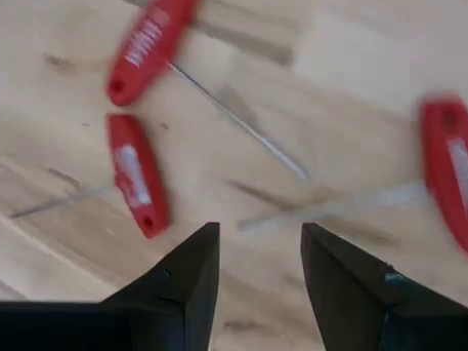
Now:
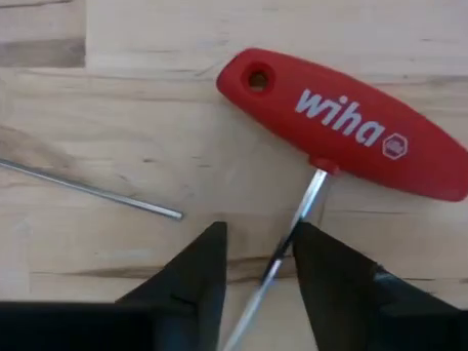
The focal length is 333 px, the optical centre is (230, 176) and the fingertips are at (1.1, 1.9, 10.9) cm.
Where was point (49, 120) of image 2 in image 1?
[254, 90]
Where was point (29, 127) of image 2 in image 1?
[241, 90]
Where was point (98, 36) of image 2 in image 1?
[310, 54]
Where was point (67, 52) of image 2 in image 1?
[279, 53]
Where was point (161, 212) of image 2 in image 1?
[293, 169]
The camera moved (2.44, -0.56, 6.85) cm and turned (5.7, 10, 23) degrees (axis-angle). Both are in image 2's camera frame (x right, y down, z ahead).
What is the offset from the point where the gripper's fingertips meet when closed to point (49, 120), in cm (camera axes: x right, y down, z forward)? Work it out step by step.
Same point in image 1: (254, 90)
Lens distortion: small
Corrected for the turn = (254, 90) rotated by (-5.7, -10, -23) degrees = (169, 132)
Shift in x = 169 - 49 = 120 px
Pixels from centre = 169 - 230 = -61 px
Depth = (focal length * move right - pixels from centre * move ahead) / shift = (333 * 2.44 - (-61) * 6.85) / 120 = (812.52 - (-417.85)) / 120 = 1230.37 / 120 = 10.3 cm
Right of the camera = (x - centre x) * depth / focal length = (49 - 230) * 10.3 / 333 = -5.6 cm
Down from the camera = (y - centre y) * depth / focal length = (120 - 176) * 10.3 / 333 = -1.7 cm
From the fingertips = (right, down, depth) - fingertips = (-5.6, -1.7, 10.3) - (1.1, 1.9, 10.9) = (-6.7, -3.6, -0.6) cm
Would closing now pinch that exact spot? no
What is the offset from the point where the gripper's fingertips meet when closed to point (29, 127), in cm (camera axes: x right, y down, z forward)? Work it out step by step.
Same point in image 1: (241, 90)
Lens distortion: small
Corrected for the turn = (241, 90) rotated by (-5.7, -10, -23) degrees = (156, 137)
Shift in x = 156 - 29 = 127 px
Pixels from centre = 156 - 230 = -74 px
Depth = (focal length * move right - pixels from centre * move ahead) / shift = (333 * 2.44 - (-74) * 6.85) / 127 = (812.52 - (-506.9)) / 127 = 1319.42 / 127 = 10.4 cm
Right of the camera = (x - centre x) * depth / focal length = (29 - 230) * 10.4 / 333 = -6.3 cm
Down from the camera = (y - centre y) * depth / focal length = (127 - 176) * 10.4 / 333 = -1.5 cm
From the fingertips = (right, down, depth) - fingertips = (-6.3, -1.5, 10.4) - (1.1, 1.9, 10.9) = (-7.4, -3.4, -0.5) cm
Would closing now pinch that exact spot? no
